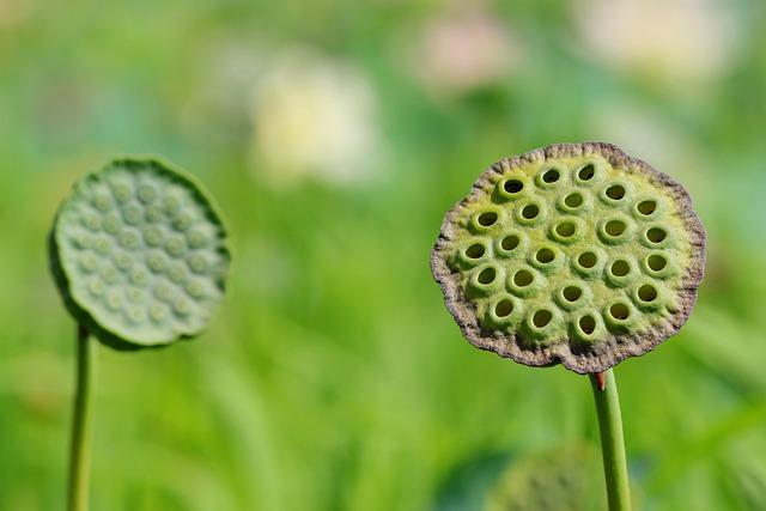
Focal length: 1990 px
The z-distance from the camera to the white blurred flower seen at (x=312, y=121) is 196 cm.
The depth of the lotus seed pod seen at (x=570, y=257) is 83 cm.
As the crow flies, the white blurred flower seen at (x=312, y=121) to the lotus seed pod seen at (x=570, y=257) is 115 cm.
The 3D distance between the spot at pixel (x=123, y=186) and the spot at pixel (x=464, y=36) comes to 128 cm.
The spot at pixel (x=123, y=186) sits 92 cm from the camera.
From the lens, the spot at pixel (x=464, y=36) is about 216 cm away.
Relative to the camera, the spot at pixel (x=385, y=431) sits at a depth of 134 cm.
